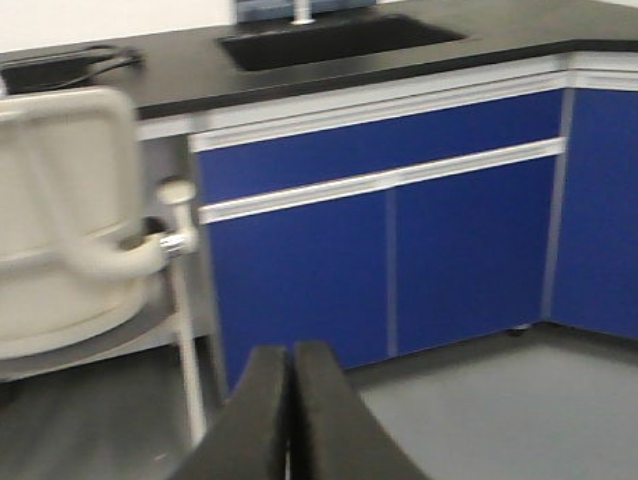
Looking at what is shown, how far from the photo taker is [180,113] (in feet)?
3.967

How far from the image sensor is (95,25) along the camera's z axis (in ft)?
5.743

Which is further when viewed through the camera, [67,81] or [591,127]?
[591,127]

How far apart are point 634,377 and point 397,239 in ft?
2.106

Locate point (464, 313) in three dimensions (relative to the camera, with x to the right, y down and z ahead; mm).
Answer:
(336, 169, 1620)

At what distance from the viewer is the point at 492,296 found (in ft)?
5.317

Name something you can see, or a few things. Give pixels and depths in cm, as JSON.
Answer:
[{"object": "black sink", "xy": [335, 42], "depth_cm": 165.8}]

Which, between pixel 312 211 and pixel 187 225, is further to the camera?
pixel 312 211

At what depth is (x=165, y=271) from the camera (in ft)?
4.259

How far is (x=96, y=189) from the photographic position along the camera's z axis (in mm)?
1021

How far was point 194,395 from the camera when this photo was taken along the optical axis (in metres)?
1.330

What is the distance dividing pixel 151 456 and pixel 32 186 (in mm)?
742

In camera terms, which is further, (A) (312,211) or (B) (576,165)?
(B) (576,165)

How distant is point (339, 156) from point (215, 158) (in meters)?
0.245

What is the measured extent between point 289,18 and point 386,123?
2.062 ft

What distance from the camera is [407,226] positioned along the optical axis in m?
1.466

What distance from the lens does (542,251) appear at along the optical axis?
5.265 feet

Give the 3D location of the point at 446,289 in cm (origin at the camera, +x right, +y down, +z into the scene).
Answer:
(28.6, 11.1, 157.2)
